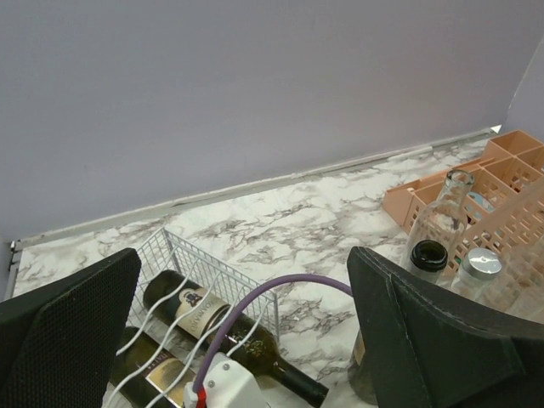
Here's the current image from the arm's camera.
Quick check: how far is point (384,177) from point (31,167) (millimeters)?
Roughly 704 mm

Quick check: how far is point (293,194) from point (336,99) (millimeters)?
Roughly 211 mm

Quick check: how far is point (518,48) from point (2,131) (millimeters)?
Roughly 1023 mm

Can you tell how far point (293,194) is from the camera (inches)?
Roughly 31.2 in

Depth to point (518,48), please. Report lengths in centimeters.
Roughly 80.8 cm

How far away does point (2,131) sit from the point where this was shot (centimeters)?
Roughly 58.5 cm

